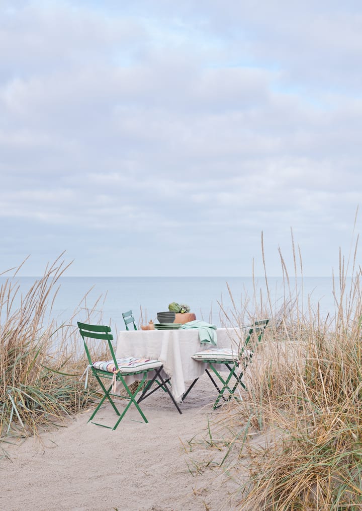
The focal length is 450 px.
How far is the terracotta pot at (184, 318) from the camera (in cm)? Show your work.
Edges: (174, 319), (196, 318)
Real span ≈ 23.6 cm
Apparent span = √((196 − 174)² + (319 − 318)²) = 22 px
Depth = focal length × real span / apparent span = 450 × 23.6 / 22 = 482.7 cm
